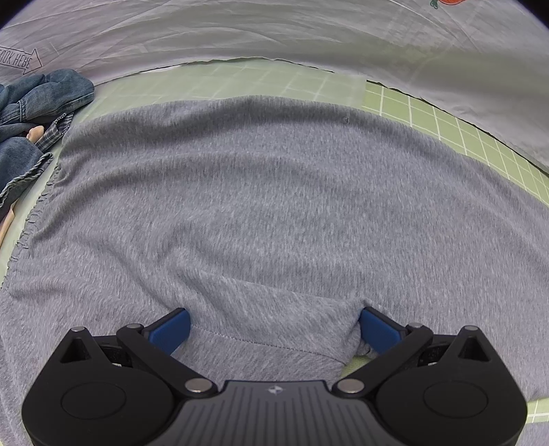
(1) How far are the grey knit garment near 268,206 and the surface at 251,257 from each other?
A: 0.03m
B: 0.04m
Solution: B
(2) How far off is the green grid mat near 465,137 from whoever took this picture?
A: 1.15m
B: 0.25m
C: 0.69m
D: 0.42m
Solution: B
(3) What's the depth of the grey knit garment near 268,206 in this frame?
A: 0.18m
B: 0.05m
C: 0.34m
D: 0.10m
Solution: A
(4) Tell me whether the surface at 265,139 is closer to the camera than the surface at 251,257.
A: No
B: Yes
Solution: A
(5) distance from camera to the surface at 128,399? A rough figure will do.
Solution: 0.04m
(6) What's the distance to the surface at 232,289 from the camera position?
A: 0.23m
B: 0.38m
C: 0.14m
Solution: C
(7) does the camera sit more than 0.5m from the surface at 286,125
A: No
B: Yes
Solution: A
